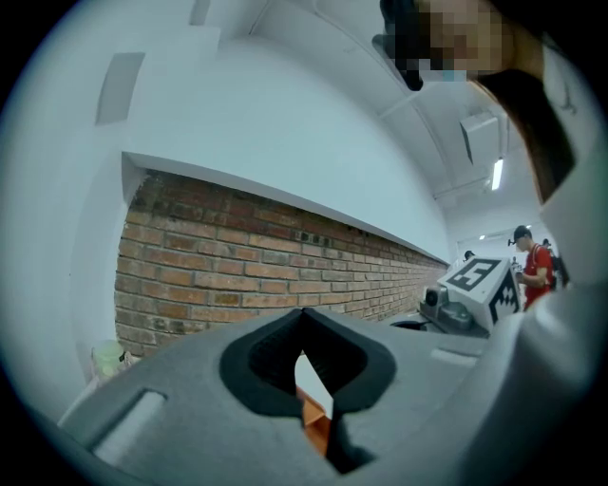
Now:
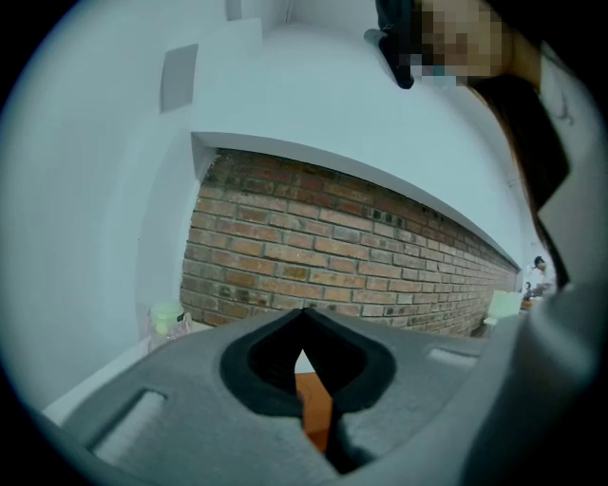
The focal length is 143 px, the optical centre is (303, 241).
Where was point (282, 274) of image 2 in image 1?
[214, 302]
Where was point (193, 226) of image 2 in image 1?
[121, 254]
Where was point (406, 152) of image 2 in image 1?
[332, 180]
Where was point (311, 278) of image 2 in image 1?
[244, 303]
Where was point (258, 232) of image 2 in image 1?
[187, 260]
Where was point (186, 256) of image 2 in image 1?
[117, 288]
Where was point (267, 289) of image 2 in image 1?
[201, 318]
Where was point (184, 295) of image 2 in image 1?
[120, 330]
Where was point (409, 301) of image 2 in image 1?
[342, 310]
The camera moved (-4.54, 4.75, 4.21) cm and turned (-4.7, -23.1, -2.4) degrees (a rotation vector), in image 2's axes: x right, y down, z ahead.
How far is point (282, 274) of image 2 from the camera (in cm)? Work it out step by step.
Match in image 1: (214, 302)
Lens distortion: too large to triangulate
Estimated depth: about 50.5 cm
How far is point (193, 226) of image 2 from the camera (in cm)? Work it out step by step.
Match in image 1: (121, 254)
Lens distortion: too large to triangulate
Estimated depth: about 46.3 cm
